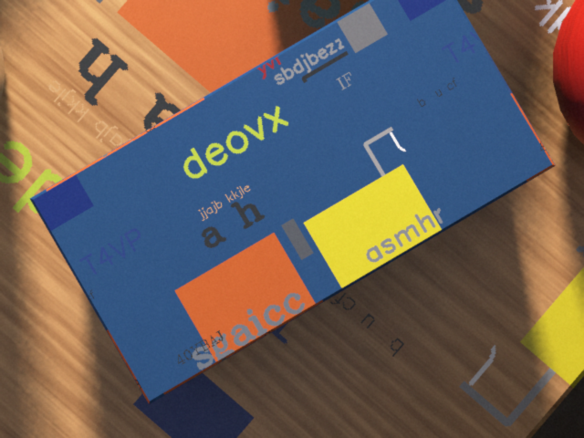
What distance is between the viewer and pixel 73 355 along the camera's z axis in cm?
39.3

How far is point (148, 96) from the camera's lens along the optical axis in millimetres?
396

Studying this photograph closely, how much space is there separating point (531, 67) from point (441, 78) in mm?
87

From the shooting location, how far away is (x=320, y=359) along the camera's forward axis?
393 mm

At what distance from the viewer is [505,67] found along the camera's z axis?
1.300 ft

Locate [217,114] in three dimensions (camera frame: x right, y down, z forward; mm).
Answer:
(-21, -30, 321)

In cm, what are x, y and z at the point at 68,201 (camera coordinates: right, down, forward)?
(-6.3, -0.5, 32.0)

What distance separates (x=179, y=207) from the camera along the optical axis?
0.320 m

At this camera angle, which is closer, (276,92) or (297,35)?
(276,92)

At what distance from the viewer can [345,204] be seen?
0.320m

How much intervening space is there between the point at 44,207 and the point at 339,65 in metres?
0.093

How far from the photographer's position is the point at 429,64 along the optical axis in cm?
32.1

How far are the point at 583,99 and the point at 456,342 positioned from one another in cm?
9.7

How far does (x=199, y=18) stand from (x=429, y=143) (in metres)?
0.116

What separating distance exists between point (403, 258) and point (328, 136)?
0.087 metres

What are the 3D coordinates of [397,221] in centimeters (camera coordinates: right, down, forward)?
(3.0, 0.1, 31.9)

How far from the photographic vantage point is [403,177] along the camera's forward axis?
12.59 inches

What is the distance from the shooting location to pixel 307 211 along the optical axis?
320mm

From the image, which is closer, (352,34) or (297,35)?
(352,34)

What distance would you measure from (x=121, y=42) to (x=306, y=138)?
107mm

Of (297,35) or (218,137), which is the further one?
(297,35)
